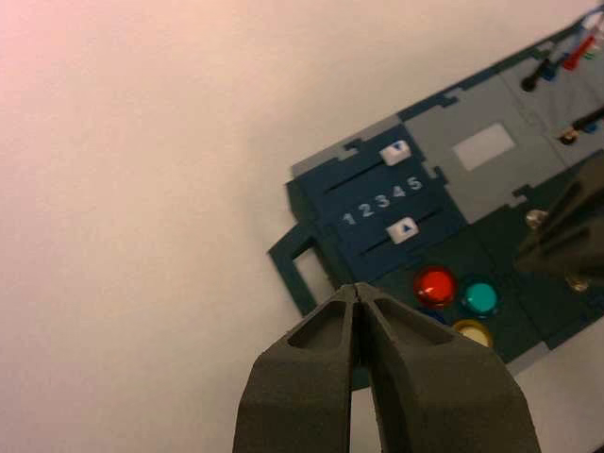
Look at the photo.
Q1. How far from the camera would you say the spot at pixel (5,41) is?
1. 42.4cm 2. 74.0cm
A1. 1.

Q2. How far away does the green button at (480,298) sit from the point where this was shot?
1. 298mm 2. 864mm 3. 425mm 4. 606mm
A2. 1.

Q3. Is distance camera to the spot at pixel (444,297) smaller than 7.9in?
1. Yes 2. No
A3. 2.

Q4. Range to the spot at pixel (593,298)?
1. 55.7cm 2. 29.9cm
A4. 2.

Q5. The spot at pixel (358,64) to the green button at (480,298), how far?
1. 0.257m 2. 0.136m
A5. 1.

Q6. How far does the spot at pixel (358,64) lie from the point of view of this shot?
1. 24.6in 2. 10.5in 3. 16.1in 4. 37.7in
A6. 3.

